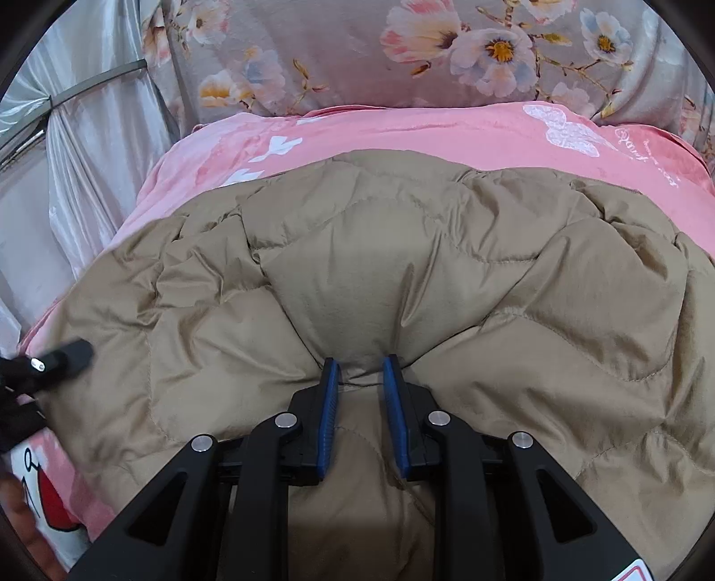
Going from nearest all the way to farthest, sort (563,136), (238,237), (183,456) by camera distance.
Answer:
(183,456) < (238,237) < (563,136)

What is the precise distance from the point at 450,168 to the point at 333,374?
14.0 centimetres

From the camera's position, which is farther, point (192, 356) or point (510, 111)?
point (510, 111)

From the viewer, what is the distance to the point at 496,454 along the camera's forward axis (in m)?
0.062

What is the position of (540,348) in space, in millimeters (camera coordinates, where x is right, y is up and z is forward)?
(72, -19, 92)

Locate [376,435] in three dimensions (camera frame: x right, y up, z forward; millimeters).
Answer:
(7, -53, 98)

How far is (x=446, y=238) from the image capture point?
0.386ft

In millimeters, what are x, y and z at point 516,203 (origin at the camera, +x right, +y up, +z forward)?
(83, 51, 122)

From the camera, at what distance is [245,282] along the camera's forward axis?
0.443 feet

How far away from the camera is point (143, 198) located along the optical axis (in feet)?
1.737

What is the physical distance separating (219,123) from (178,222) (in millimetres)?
649

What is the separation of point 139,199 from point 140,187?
4.6 cm

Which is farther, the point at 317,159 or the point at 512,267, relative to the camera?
the point at 317,159

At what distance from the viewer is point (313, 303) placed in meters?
0.117

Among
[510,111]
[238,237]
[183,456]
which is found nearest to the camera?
[183,456]

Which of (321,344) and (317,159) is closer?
(321,344)

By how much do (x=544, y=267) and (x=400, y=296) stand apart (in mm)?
67

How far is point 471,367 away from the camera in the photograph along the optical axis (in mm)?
99

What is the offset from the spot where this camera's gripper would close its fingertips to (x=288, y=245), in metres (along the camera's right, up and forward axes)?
(-0.037, 0.064, 0.005)

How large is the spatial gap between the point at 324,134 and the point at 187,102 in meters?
0.502

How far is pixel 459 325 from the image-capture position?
0.109 meters

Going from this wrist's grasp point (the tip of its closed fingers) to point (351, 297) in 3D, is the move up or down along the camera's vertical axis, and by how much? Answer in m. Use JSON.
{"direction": "up", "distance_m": 0.037}

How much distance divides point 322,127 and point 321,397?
588mm

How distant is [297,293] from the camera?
0.391 feet

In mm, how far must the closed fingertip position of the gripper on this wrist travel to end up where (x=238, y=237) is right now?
103

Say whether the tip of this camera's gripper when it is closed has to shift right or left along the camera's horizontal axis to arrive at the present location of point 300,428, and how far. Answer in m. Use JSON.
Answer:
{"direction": "left", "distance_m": 0.018}

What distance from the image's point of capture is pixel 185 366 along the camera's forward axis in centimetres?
10.8
